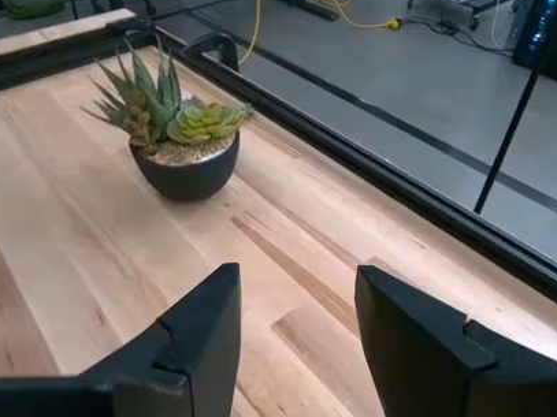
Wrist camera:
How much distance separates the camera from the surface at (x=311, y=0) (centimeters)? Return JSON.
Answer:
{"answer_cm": 334.8}
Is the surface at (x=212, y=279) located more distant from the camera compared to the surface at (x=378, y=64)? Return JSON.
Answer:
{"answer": false}
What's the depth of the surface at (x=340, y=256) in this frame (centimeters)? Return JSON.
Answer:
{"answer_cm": 38.2}
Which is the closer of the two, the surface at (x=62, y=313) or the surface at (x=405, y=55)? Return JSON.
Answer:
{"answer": "surface at (x=62, y=313)"}
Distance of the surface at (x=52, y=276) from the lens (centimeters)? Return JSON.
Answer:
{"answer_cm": 35.9}
